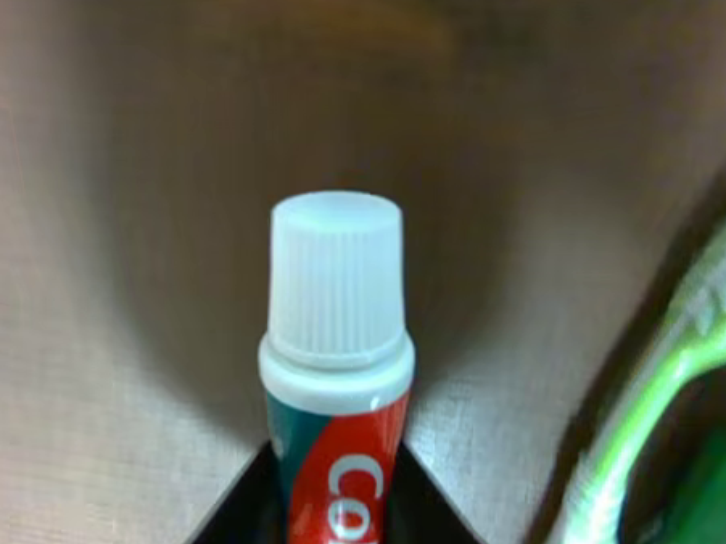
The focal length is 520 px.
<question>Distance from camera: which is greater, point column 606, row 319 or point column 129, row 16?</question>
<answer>My answer is point column 606, row 319.</answer>
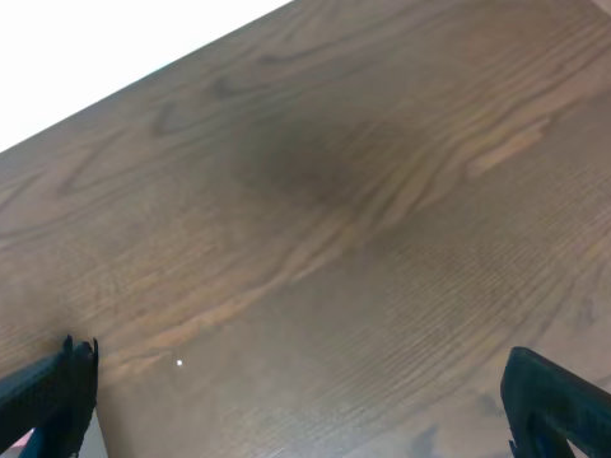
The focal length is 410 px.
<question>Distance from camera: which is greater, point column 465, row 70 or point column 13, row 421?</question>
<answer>My answer is point column 465, row 70.</answer>
